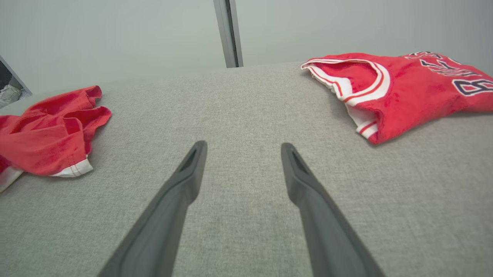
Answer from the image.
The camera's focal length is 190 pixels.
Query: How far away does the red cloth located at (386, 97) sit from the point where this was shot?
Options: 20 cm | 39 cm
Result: 20 cm
